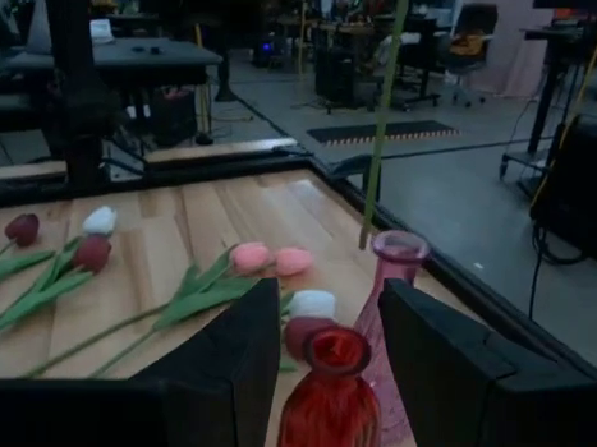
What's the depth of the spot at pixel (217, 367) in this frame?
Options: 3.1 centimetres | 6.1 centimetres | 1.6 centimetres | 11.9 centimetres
6.1 centimetres
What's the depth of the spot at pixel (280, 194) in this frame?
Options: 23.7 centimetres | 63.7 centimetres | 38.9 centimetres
63.7 centimetres
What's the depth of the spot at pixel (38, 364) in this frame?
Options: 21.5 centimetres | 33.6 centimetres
33.6 centimetres
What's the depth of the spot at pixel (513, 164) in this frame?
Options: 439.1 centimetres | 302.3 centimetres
302.3 centimetres
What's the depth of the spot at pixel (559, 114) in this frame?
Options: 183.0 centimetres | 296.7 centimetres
296.7 centimetres
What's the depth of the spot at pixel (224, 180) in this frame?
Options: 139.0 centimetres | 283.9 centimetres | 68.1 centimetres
68.1 centimetres
